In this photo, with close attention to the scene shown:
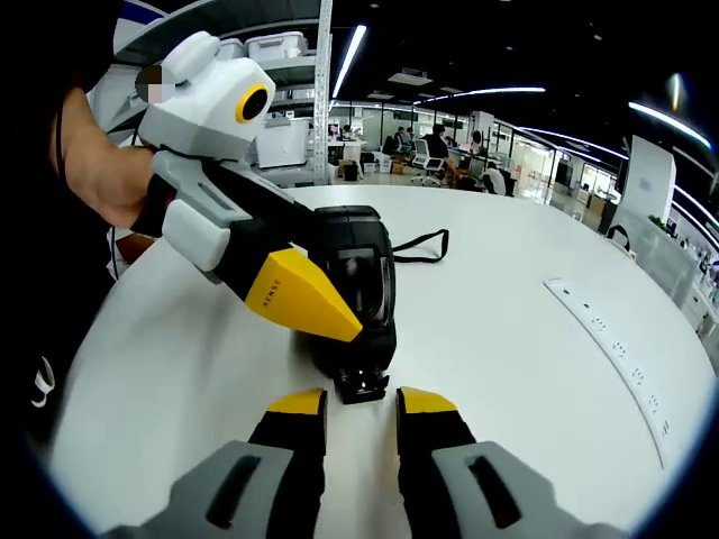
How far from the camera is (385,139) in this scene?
5.135 meters

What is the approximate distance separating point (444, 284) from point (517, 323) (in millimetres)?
80

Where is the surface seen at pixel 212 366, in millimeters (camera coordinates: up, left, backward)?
(-61, 102, -128)

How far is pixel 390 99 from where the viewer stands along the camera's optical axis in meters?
4.781

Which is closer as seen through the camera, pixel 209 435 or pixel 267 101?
pixel 209 435

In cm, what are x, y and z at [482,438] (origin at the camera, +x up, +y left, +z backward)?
(-9.0, -6.6, -9.7)

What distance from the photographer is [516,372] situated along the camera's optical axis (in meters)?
0.132

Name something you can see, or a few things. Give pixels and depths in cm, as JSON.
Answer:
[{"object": "blade hook", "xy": [362, 387], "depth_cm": 11.7}]

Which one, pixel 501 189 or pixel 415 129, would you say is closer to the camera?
pixel 501 189

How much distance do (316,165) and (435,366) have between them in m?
1.010

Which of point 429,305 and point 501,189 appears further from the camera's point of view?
point 501,189

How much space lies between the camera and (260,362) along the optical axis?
0.138 metres

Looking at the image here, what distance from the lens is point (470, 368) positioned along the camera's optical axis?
13.9 cm

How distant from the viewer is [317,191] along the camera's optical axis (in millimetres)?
505

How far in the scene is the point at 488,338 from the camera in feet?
0.528

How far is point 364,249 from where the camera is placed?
0.109 metres

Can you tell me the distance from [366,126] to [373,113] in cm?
39.6

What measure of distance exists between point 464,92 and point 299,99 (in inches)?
185.14
